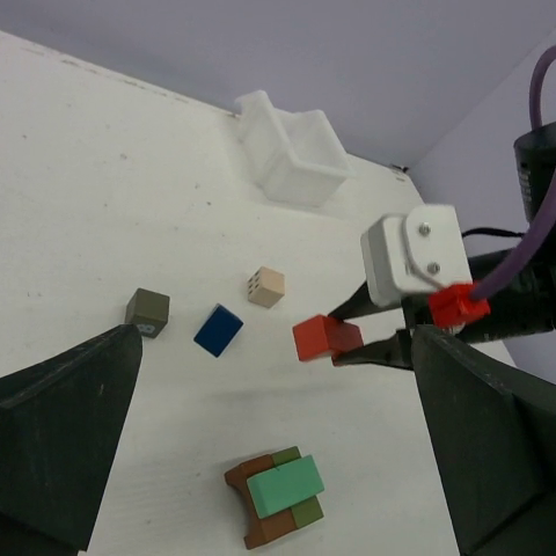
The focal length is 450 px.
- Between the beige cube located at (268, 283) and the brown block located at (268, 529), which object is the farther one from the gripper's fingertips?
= beige cube
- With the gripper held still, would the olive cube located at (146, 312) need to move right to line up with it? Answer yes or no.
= yes
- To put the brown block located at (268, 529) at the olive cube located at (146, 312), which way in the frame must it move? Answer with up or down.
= up
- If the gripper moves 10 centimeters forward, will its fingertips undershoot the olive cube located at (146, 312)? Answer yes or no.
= yes
